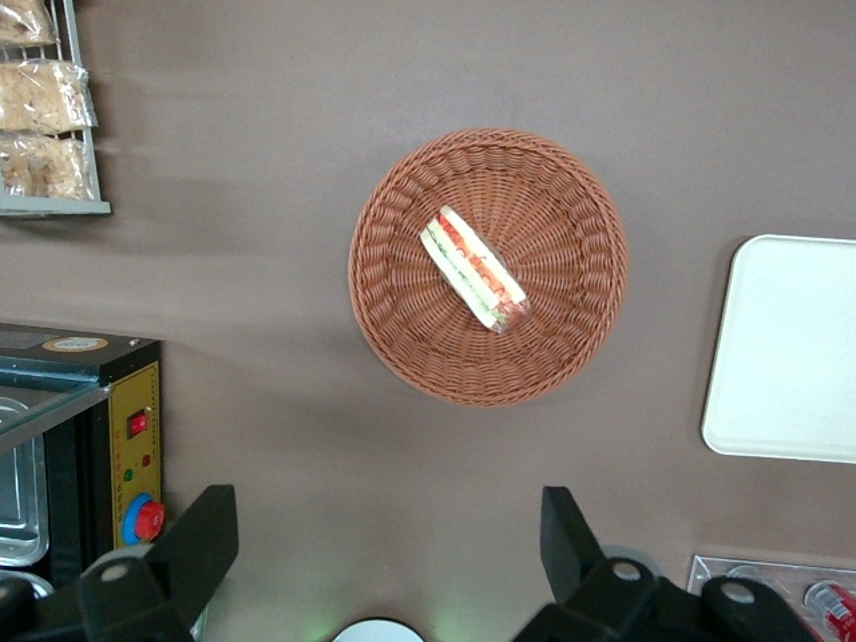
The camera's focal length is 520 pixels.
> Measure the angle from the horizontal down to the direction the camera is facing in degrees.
79
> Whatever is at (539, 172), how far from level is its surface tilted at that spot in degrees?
61
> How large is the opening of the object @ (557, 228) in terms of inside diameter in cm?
27.5
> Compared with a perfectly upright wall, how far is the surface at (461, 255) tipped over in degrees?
46
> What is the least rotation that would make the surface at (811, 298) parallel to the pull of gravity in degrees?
89
